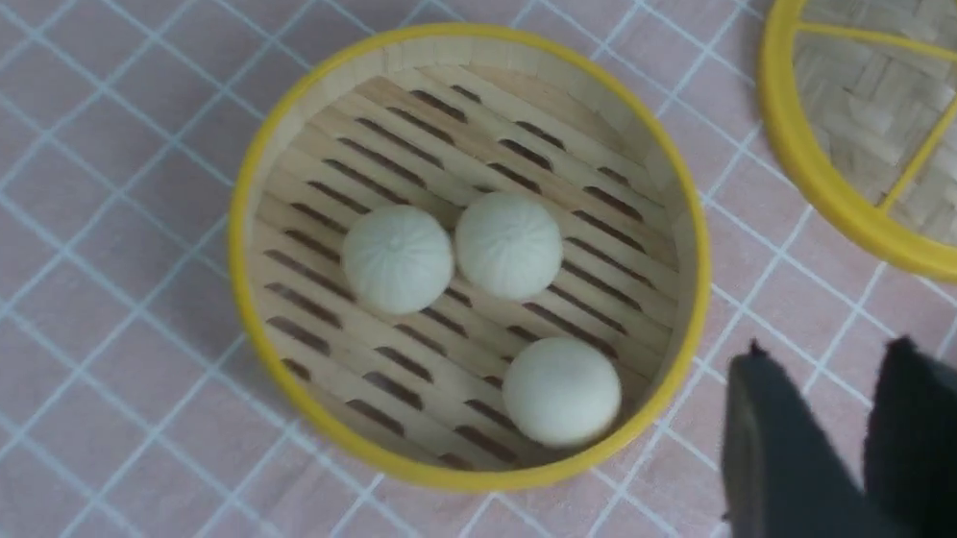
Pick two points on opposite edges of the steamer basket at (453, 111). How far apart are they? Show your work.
Real size ≈ 21.7 cm
Edges: (444, 25), (492, 490)
Size in pixels = √((492 - 444)² + (490 - 25)²) = 467 px
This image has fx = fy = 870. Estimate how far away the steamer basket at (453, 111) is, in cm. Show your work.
Distance from the camera = focal length · real size / size in pixels = 870 · 21.7 / 467 = 40.4 cm
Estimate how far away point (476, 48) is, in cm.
43.3
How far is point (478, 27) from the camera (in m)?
0.428
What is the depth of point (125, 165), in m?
0.455
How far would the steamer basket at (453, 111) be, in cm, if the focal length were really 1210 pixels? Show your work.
Distance from the camera = focal length · real size / size in pixels = 1210 · 21.7 / 467 = 56.2 cm
